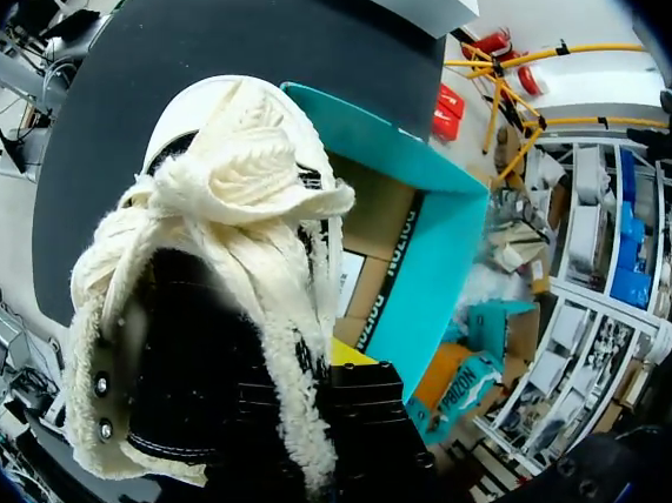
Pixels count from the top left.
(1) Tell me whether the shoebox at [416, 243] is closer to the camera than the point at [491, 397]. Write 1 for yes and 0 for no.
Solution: 1
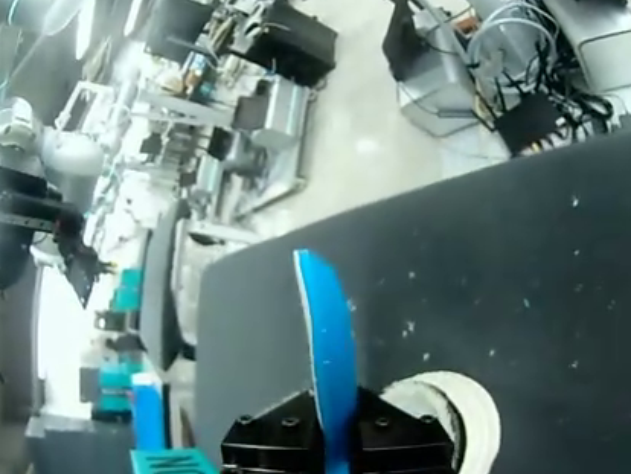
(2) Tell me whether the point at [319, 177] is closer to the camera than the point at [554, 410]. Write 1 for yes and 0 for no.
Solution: 0
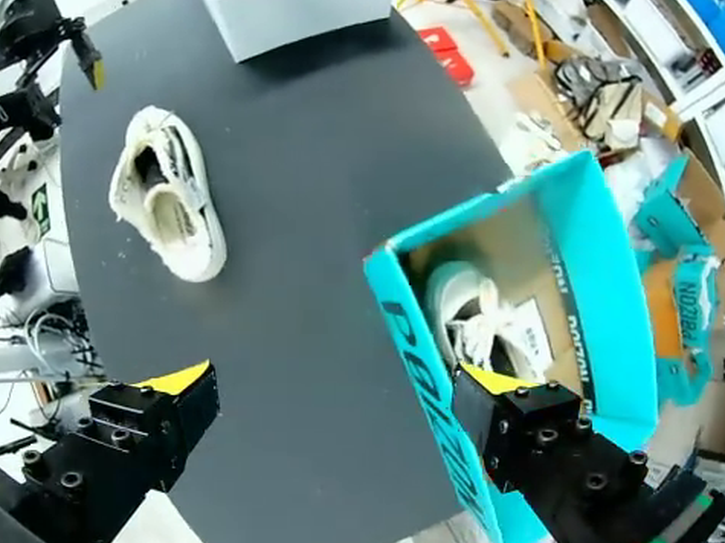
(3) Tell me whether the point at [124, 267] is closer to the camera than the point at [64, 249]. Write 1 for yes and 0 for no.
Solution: 1
